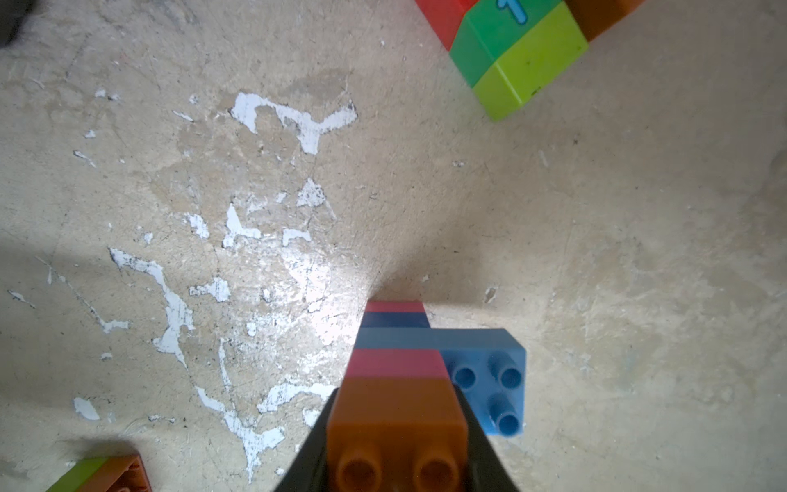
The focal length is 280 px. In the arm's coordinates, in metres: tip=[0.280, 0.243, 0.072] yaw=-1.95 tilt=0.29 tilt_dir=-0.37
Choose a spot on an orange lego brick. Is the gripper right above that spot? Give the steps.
Orange lego brick: pixel (397, 426)
Where the gripper would land: (393, 318)
Error right in the picture: about 0.001 m
Error up in the picture: about 0.019 m, ignoring height (the point only appears below the landing spot because of the viewpoint)
Picture right, in the arm's axes = (cos(yaw), sin(yaw)) = (cos(-1.95), sin(-1.95)) = (-0.370, -0.929)
Picture up, in the arm's axes = (-sin(yaw), cos(yaw)) = (0.929, -0.370)
Move = error right * picture right + error up * picture up = 0.001 * (-0.370, -0.929) + 0.019 * (0.929, -0.370) = (0.017, -0.008) m
Goal = tip + move = (0.280, 0.243) + (0.017, -0.008) = (0.297, 0.235) m
Length of the move = sqrt(0.017^2 + (-0.008)^2) = 0.019 m
Lined up (within 0.02 m)? 0.019 < 0.02, so yes
